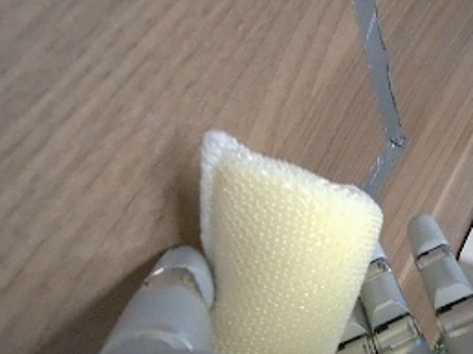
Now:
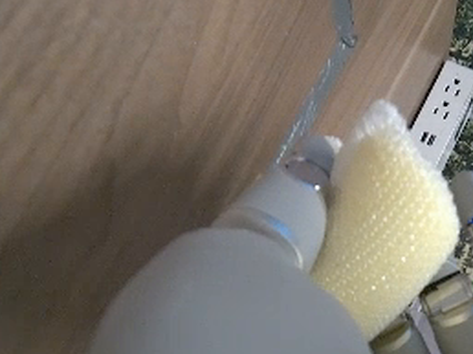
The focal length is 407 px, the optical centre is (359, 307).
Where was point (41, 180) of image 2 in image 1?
[92, 256]
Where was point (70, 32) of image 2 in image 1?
[126, 124]
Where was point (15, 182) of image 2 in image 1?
[67, 256]
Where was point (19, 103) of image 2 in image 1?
[75, 184]
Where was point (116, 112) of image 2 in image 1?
[167, 196]
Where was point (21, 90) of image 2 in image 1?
[78, 173]
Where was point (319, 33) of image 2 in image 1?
[367, 134]
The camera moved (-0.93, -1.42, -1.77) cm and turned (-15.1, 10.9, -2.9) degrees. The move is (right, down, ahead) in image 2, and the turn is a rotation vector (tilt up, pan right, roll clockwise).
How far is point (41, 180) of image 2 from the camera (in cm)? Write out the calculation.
Match in image 1: (92, 256)
Lens distortion: small, but non-square pixels can throw off triangulation
Estimated depth ~ 11.0 cm
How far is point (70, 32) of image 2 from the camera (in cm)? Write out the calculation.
Match in image 1: (126, 124)
Lens distortion: small, but non-square pixels can throw off triangulation
Estimated depth ~ 10.2 cm
